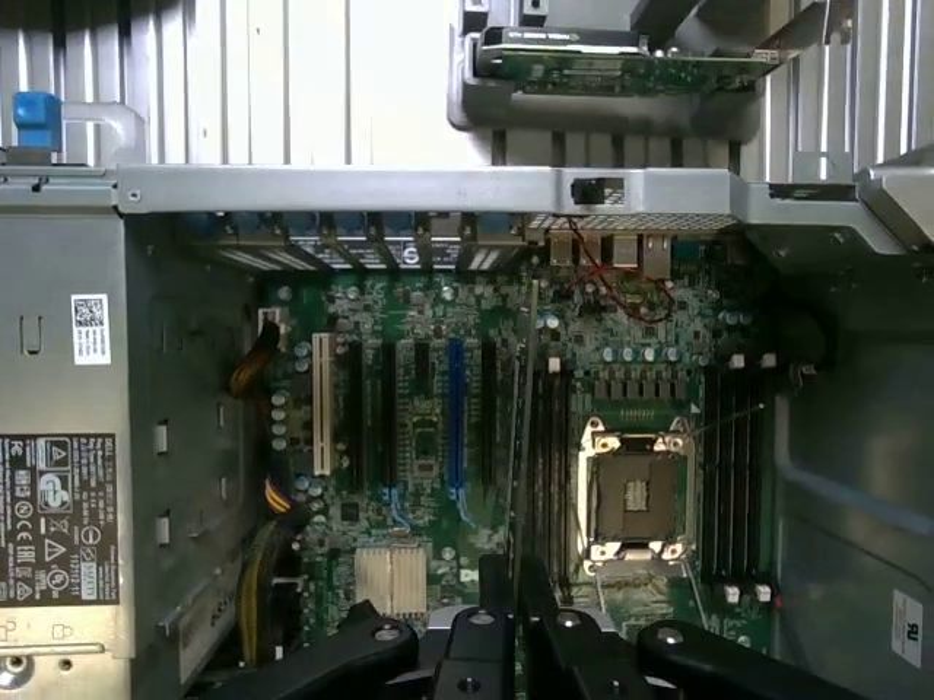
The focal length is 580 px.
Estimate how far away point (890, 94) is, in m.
0.392
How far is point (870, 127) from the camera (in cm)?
39.2
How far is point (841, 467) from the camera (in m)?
0.316
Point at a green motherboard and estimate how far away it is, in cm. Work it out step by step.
Location: (400, 387)
Edges: (289, 468), (703, 448)
Size in pixels = sqrt((703 - 289)^2 + (468 - 448)^2) = 414 px
Real size ≈ 26.5 cm
Depth = focal length * real size / size in pixels = 580 * 26.5 / 414 = 37.1 cm
